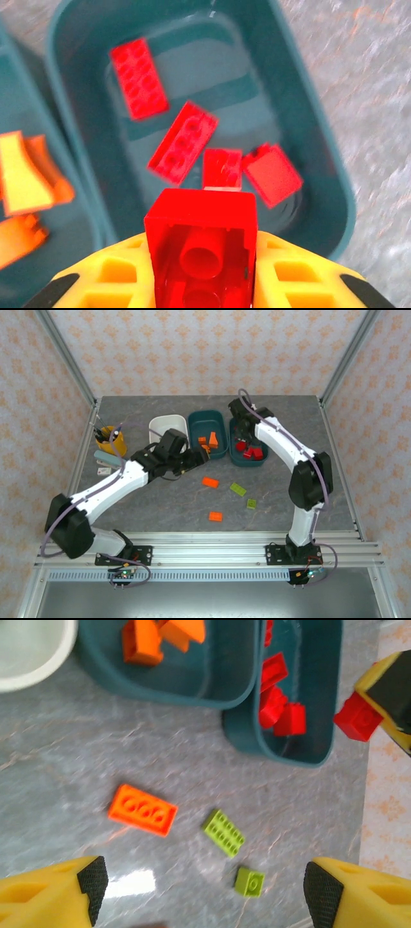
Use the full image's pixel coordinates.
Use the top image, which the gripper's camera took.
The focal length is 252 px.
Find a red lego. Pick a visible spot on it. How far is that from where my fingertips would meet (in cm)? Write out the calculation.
Where the fingertips would meet: at (208, 246), depth ≈ 9.3 cm
Red lego: at (200, 227), depth ≈ 7.3 cm
Forward = object depth − fingertip depth = 7.3 − 9.3 = -2.0 cm
Right of the fingertips ≈ -0.3 cm
Down from the fingertips ≈ -1.3 cm
Distance = √(forward² + right² + down²) = √((-2.0)² + (-0.3)² + (-1.3)²) = 2.4 cm
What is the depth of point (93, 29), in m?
0.20
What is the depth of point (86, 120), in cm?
18.7
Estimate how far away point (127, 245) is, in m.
0.08
